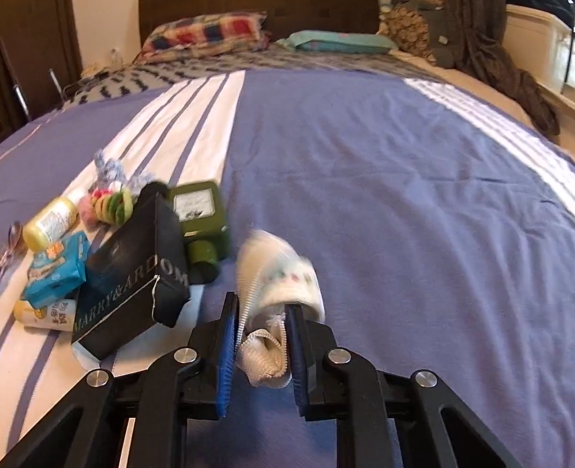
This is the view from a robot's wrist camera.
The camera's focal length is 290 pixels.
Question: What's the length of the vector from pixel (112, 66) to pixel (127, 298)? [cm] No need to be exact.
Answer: It comes to 209 centimeters.

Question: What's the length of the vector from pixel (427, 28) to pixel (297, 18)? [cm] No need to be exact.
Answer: It comes to 76 centimeters.

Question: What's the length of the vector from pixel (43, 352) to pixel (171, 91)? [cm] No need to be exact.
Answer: It comes to 66 centimeters.

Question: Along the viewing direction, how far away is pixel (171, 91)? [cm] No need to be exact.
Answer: Depth: 60 centimeters.

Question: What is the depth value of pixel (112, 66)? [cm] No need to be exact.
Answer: It's about 145 centimeters away.

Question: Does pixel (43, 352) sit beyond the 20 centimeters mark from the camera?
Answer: No.

